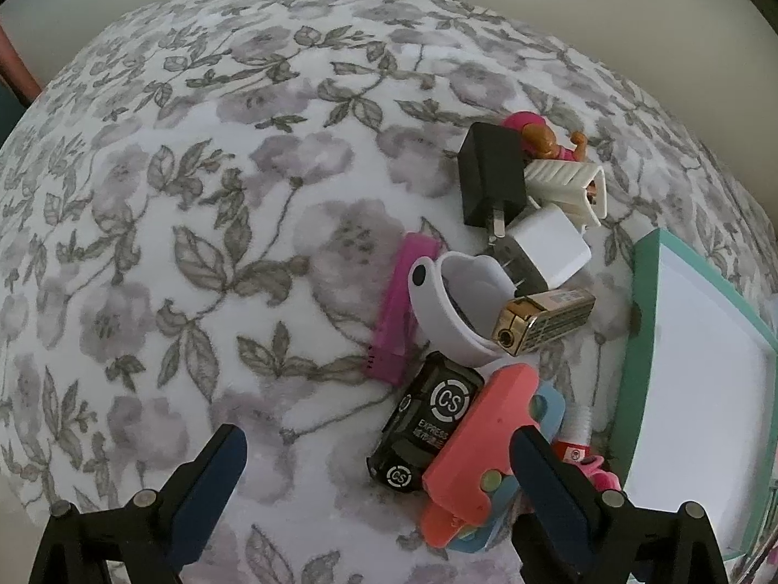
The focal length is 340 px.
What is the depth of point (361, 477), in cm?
16.0
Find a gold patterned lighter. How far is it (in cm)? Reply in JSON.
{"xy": [533, 320], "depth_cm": 12.4}
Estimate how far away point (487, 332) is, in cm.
16.8
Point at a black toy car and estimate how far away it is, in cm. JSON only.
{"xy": [442, 392], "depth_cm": 14.3}
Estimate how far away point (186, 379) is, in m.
0.164
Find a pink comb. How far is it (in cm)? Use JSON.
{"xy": [396, 325], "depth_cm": 16.5}
